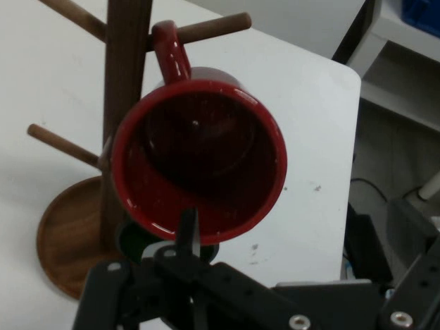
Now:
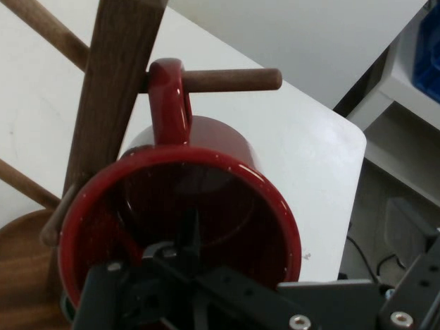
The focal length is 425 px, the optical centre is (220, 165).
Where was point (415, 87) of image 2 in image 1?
[406, 23]
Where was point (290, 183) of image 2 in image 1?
[293, 129]
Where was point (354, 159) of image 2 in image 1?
[351, 98]
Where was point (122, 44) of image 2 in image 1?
[129, 14]
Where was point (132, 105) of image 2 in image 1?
[143, 63]
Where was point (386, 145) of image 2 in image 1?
[389, 85]
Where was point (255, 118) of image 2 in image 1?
[253, 76]
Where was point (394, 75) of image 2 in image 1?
[383, 15]
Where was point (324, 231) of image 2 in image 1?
[330, 165]
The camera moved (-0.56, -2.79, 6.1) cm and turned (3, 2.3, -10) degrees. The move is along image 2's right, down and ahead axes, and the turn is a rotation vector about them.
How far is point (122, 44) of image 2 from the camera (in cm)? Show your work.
Same point in image 1: (129, 14)
Lens distortion: small
With the camera's turn undone = (129, 14) rotated by (-3, -2.3, 10) degrees = (138, 23)
Disparity in y = 23 - 44 = -21 px
Pixels from centre = 23 - 165 = -142 px
Depth = (focal length × move down - pixels from centre × move ahead) / disparity = (425 × (-2.79) - (-142) × 6.1) / (-21) = (-1185.75 - (-866.2)) / (-21) = -319.55 / (-21) = 15.2 cm
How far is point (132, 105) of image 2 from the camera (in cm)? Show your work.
Same point in image 1: (143, 63)
Lens distortion: small
With the camera's turn undone = (143, 63) rotated by (-3, -2.3, 10) degrees = (143, 72)
Disparity in y = 72 - 105 = -33 px
Pixels from centre = 72 - 165 = -93 px
Depth = (focal length × move down - pixels from centre × move ahead) / disparity = (425 × (-2.79) - (-93) × 6.1) / (-33) = (-1185.75 - (-567.3)) / (-33) = -618.45 / (-33) = 18.7 cm
